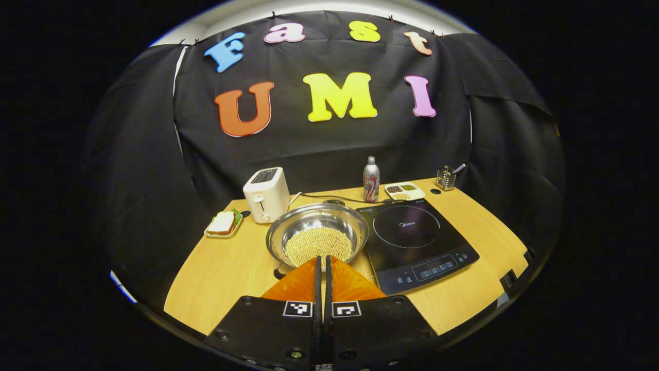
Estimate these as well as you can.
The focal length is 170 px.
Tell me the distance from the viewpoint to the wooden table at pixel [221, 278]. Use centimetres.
30.5 cm.
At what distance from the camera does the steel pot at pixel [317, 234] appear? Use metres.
0.467 m.
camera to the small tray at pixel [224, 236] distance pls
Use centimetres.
45.7 cm.
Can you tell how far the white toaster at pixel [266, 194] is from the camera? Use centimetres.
49.7 cm.
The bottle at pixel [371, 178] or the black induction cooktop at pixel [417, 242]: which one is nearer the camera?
The black induction cooktop.
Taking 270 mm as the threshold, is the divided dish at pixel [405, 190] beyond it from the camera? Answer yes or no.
Yes.
